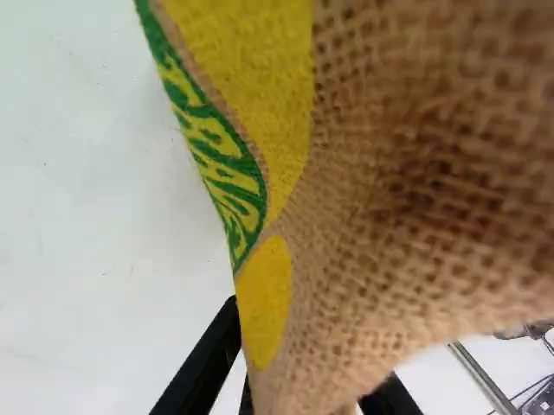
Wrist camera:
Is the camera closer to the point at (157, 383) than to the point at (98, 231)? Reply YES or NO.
NO
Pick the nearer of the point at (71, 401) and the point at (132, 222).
the point at (132, 222)
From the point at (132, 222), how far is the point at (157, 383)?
approx. 470 mm
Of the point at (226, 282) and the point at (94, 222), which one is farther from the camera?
the point at (226, 282)
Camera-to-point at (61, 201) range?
approx. 283 mm
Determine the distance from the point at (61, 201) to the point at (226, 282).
approx. 275 mm
